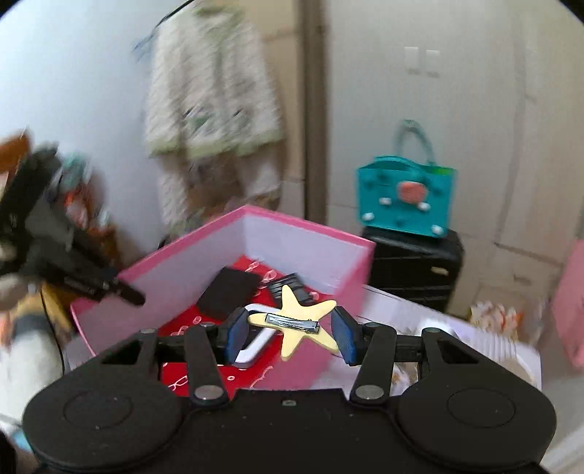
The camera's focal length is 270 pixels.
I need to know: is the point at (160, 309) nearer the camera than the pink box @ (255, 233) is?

yes

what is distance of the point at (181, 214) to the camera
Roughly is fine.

1.05 m

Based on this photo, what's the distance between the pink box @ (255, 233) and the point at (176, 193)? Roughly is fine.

0.72 m

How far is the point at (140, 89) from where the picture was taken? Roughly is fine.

1.12 m

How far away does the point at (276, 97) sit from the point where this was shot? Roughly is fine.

1.02 m

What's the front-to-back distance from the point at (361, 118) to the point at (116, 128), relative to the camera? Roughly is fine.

0.25 m

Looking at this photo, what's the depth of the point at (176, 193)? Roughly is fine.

1.00 m

